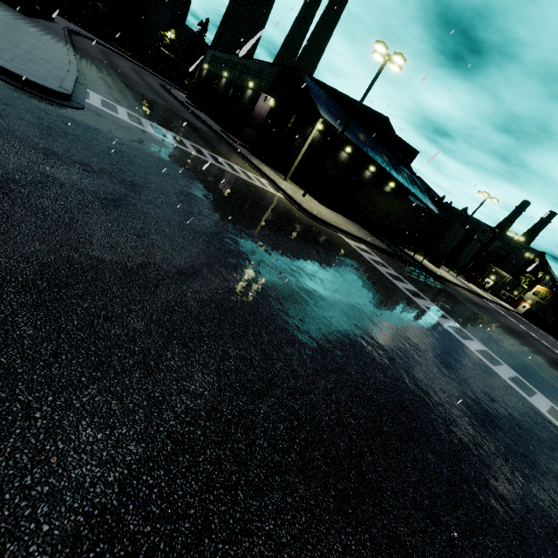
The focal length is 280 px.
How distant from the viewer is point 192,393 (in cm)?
303

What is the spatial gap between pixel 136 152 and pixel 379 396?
31.8 ft

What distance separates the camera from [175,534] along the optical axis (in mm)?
2031

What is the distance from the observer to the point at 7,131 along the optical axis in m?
5.56

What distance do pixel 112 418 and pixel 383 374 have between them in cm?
489

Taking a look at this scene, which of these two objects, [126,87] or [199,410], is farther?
[126,87]

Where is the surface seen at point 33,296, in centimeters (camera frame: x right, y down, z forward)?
(-261, 18, 296)

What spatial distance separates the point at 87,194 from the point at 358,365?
20.0 feet

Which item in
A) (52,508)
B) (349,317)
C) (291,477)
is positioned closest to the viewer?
(52,508)

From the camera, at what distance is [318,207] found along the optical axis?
20.6 meters

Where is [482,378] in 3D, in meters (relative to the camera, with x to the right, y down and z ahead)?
(6.58, 3.23, 9.02)

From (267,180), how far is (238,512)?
19.2 m

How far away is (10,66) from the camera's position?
825 centimetres

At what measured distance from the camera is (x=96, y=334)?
2992mm

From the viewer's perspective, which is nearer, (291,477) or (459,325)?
(291,477)

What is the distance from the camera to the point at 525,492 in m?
4.96

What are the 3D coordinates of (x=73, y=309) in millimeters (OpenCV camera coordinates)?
(-2278, 334, 3096)

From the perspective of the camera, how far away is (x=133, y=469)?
7.26 feet

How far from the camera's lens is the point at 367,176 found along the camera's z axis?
114 feet

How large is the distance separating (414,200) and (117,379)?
4821 centimetres

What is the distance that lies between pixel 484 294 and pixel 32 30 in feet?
194

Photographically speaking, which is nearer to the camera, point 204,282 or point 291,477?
point 291,477

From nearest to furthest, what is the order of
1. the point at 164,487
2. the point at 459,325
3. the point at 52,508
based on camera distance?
the point at 52,508 → the point at 164,487 → the point at 459,325
